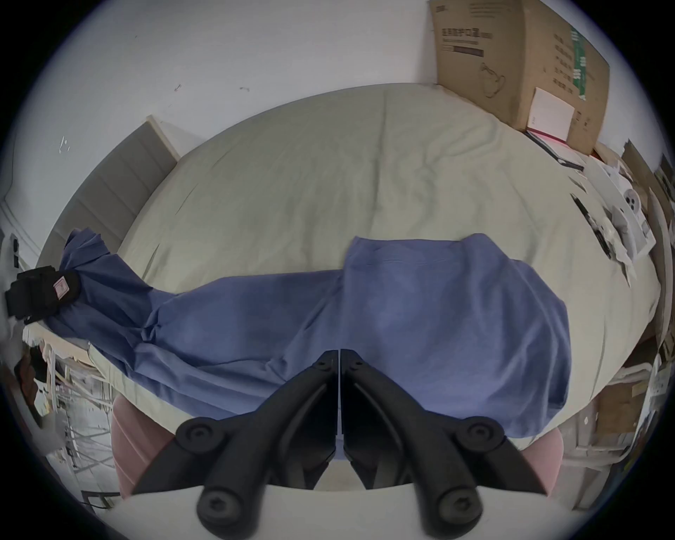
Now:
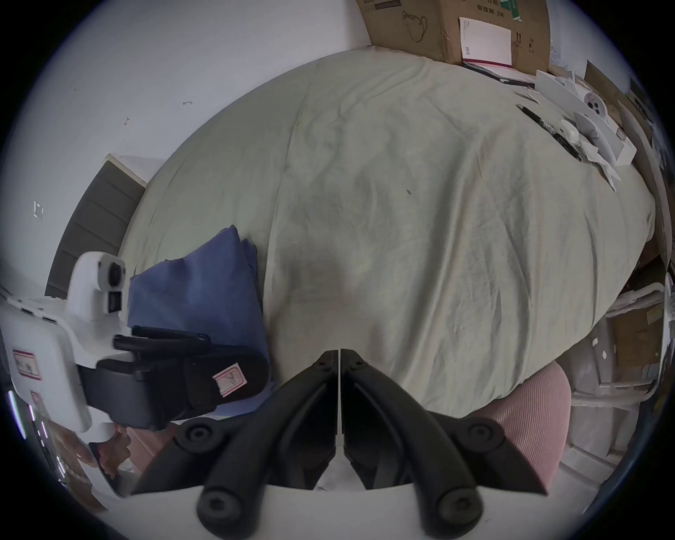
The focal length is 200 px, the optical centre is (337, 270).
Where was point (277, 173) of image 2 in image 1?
[363, 210]
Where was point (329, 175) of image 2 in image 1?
[423, 234]
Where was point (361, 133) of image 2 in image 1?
[451, 194]
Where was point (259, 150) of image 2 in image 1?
[336, 171]
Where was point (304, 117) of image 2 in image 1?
[386, 152]
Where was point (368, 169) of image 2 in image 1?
[461, 241]
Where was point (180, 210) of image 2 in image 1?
[227, 205]
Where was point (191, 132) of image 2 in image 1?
[240, 121]
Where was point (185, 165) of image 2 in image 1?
[234, 154]
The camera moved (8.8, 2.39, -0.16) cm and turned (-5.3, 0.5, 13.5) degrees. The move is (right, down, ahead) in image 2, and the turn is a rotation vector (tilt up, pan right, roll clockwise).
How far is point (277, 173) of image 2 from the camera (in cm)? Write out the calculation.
In image 1: (363, 210)
Lens distortion: too large to triangulate
Depth ≈ 23.4 cm
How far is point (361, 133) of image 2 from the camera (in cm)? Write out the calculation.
In image 1: (451, 194)
Lens distortion: too large to triangulate
Depth ≈ 21.6 cm
